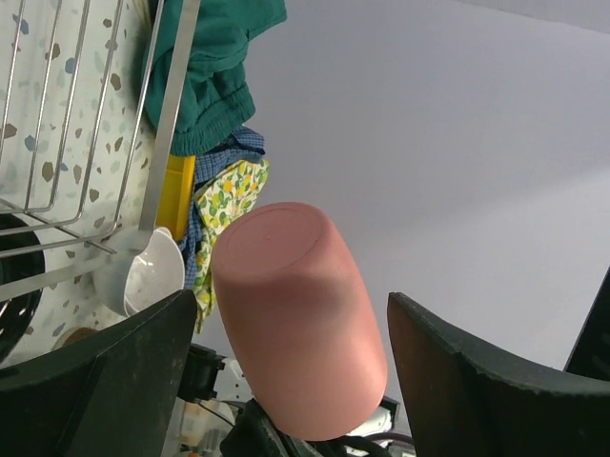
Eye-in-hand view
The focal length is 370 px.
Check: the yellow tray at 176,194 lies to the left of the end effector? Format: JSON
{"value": true}
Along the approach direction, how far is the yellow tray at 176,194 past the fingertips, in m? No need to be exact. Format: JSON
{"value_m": 0.32}
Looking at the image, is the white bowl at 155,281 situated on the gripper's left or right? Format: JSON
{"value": "left"}
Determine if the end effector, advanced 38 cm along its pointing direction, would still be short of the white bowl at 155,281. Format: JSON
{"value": false}
